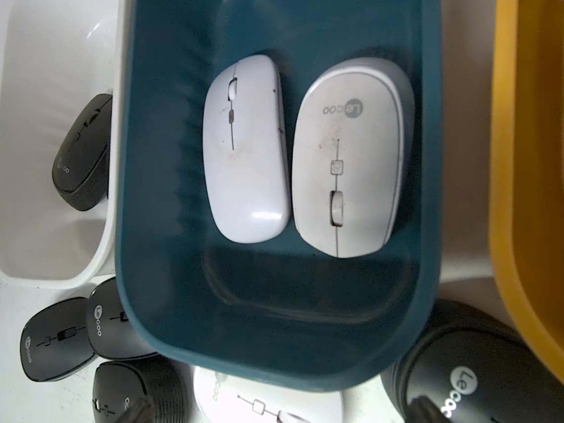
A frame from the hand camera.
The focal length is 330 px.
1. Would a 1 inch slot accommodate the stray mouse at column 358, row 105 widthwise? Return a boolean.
False
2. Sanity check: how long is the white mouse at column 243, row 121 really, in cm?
10.7 centimetres.
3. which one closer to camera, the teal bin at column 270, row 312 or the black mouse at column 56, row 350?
The teal bin.
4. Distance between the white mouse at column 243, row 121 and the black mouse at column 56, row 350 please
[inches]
9.5 inches.
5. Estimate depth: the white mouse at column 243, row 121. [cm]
19.7 centimetres.
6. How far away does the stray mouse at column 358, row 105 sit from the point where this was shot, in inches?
6.2 inches.
